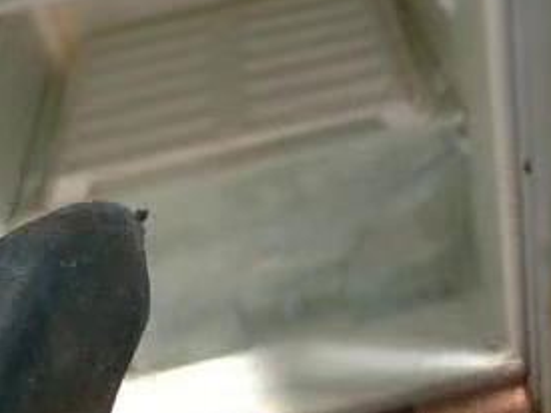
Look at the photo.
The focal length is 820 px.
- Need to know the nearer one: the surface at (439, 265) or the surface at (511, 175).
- The surface at (511, 175)
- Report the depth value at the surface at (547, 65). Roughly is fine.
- 481 millimetres
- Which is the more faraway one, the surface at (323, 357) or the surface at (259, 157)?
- The surface at (323, 357)
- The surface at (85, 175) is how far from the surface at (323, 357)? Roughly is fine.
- 291 millimetres
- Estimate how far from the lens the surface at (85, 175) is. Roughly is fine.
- 690 millimetres
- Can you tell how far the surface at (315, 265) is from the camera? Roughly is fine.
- 777 millimetres
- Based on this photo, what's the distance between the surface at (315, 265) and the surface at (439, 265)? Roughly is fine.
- 124 millimetres
